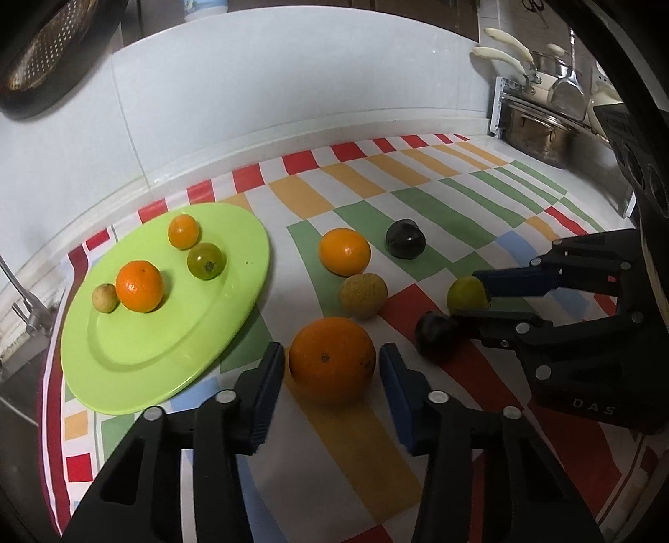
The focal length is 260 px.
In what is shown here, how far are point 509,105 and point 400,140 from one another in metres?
0.328

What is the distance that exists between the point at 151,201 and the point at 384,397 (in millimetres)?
335

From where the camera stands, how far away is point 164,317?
15.8 centimetres

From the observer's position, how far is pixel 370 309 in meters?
0.143

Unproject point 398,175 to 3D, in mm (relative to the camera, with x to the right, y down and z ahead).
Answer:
(82, -133, 288)

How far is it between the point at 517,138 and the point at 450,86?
0.198 meters

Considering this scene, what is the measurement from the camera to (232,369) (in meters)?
0.134

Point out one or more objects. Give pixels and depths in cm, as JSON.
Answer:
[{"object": "green plate", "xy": [167, 310], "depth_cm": 16.2}, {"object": "big orange", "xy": [331, 361], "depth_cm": 10.2}, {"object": "counter", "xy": [422, 201], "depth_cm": 24.3}]

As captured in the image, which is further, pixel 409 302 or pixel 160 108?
pixel 160 108

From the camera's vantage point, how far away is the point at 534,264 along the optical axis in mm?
117

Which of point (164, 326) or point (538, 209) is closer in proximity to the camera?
point (164, 326)

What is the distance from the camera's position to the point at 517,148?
41.9 cm

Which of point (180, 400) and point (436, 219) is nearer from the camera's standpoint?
point (180, 400)

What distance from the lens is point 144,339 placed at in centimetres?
14.5

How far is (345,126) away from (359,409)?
0.364 m

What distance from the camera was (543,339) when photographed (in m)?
0.079

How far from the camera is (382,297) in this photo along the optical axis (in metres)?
0.145

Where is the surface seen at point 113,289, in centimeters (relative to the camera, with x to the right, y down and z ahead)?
(-18.9, 0.5, 16.4)
